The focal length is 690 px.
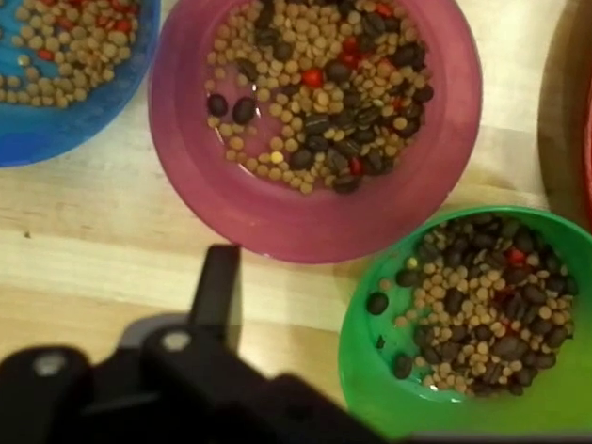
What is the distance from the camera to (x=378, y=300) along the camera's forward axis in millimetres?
305

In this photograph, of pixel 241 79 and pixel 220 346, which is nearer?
pixel 220 346

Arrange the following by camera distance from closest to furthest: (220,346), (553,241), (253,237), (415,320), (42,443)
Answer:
(42,443), (220,346), (253,237), (553,241), (415,320)

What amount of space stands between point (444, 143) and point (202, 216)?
0.097m

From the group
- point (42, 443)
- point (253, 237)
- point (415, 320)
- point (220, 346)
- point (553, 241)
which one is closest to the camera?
point (42, 443)

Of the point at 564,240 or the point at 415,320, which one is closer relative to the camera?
the point at 564,240

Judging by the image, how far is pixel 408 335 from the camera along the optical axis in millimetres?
315

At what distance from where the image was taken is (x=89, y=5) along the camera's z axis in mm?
269

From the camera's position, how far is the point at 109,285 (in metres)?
0.307

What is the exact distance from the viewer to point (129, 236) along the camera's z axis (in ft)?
0.988

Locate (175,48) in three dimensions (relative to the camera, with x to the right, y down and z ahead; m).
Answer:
(-0.046, -0.066, 0.261)

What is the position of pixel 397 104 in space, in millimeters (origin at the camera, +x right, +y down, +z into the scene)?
(41, -47, 276)

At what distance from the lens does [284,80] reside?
0.277m

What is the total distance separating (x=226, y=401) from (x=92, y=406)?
2.6 centimetres

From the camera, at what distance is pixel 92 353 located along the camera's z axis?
31.6 centimetres

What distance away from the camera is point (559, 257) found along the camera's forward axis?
0.964ft

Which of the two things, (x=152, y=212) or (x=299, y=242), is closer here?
(x=299, y=242)

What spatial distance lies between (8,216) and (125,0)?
0.346ft

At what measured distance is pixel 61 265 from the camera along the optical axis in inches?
11.96

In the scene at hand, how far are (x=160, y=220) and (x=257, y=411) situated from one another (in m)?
0.218

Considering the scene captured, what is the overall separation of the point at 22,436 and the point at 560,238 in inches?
9.39

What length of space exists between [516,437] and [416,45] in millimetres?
199

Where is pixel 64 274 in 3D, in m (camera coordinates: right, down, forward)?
(-0.101, 0.023, 0.305)
